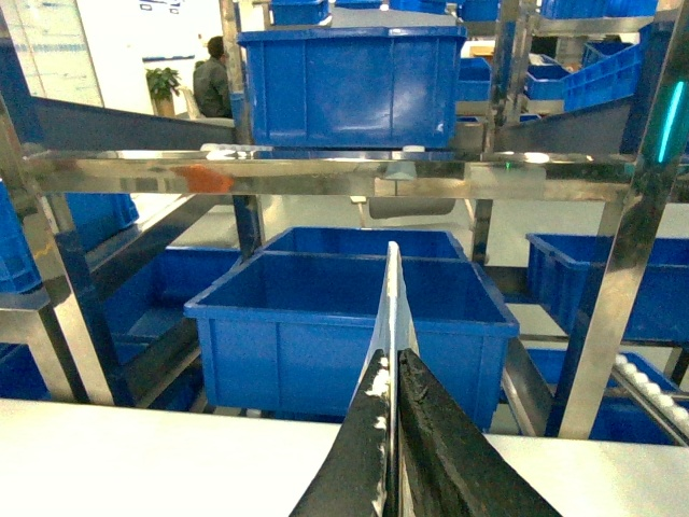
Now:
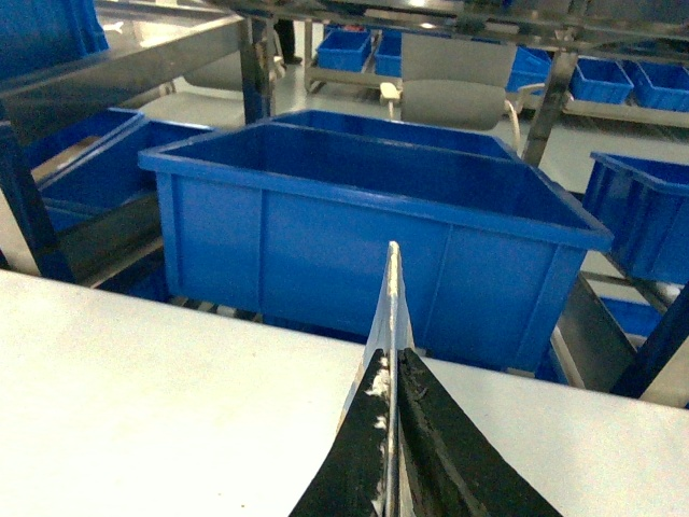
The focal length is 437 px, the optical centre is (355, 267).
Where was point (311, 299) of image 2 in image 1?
[318, 396]
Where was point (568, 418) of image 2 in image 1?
[508, 459]
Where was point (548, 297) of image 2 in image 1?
[486, 373]
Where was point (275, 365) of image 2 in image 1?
[300, 450]
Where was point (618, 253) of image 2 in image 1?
[557, 318]
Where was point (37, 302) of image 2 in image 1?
[120, 426]
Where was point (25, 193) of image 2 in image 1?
[107, 346]
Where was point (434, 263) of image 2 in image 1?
hidden
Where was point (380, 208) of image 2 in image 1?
[360, 327]
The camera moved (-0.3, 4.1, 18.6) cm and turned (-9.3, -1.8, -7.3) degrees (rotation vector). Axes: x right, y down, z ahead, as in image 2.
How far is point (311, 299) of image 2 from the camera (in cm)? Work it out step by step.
Match in image 1: (318, 396)
Lens distortion: small
Corrected for the turn = (318, 396) rotated by (9.3, 1.8, 7.3) degrees = (322, 317)
Shift in y = 317 - 299 = 18 px
Pixels from centre = 317 - 267 = 50 px
Depth = (focal length * move down - pixels from centre * move ahead) / shift = (437 * 4.1 - 50 * 18.6) / 18 = (1791.7 - 930) / 18 = 861.7 / 18 = 47.9 cm
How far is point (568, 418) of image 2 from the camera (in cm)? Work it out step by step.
Match in image 1: (508, 459)
Lens distortion: small
Corrected for the turn = (508, 459) rotated by (9.3, 1.8, 7.3) degrees = (494, 398)
Shift in x = 494 - 568 = -74 px
Pixels from centre = 494 - 355 = 139 px
Depth = (focal length * move right - pixels from centre * move ahead) / shift = (437 * (-0.3) - 139 * 18.6) / (-74) = (-131.1 - 2585.4) / (-74) = -2716.5 / (-74) = 36.7 cm
